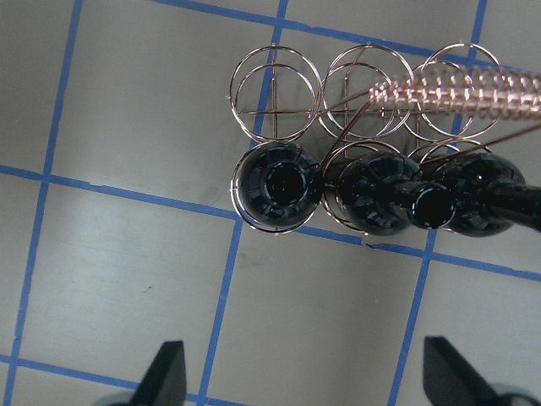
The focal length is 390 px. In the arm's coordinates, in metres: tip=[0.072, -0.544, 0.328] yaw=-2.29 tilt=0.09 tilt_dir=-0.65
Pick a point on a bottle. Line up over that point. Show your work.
Bottle: at (493, 194)
Where the gripper would land: (284, 248)
Error right in the picture: about 0.149 m
Error up in the picture: about 0.062 m
Picture right, in the arm's axes = (cos(yaw), sin(yaw)) = (cos(-2.29), sin(-2.29)) = (-0.659, -0.752)
Picture up, in the arm's axes = (-sin(yaw), cos(yaw)) = (0.752, -0.659)
Move = error right * picture right + error up * picture up = 0.149 * (-0.659, -0.752) + 0.062 * (0.752, -0.659) = (-0.052, -0.153) m
Goal = tip + move = (0.072, -0.544) + (-0.052, -0.153) = (0.020, -0.697) m
Length of the move = sqrt((-0.052)^2 + (-0.153)^2) = 0.162 m
Lined up before moving (within 0.02 m)? 0.162 >= 0.02, so no
